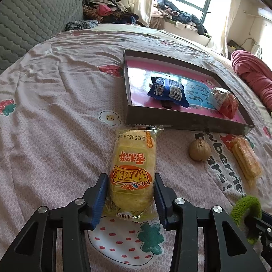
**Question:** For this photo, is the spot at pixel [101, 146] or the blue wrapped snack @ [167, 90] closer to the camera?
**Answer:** spot at pixel [101, 146]

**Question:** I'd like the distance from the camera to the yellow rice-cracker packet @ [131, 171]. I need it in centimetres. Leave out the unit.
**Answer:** 10.6

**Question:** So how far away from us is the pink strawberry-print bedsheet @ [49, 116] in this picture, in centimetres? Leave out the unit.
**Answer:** 15.4

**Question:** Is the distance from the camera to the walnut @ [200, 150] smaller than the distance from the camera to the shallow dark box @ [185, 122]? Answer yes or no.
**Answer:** yes

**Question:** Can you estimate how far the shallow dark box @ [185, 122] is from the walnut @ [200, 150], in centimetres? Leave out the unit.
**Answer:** 4.7

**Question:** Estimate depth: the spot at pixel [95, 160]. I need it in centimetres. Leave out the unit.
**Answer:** 13.5

